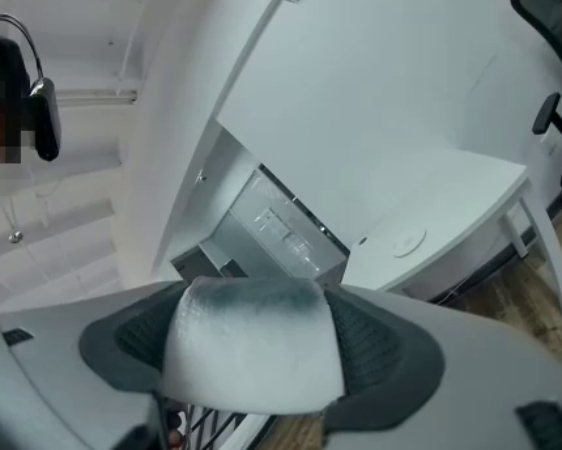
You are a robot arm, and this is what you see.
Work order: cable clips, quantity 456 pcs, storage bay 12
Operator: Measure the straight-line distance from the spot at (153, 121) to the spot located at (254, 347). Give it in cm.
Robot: 249 cm.
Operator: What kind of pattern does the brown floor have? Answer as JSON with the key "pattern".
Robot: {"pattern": "wood grain"}
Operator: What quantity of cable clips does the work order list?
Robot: 456 pcs
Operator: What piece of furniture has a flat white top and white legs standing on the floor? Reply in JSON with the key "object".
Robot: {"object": "table"}
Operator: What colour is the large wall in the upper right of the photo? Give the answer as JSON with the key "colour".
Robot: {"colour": "white"}
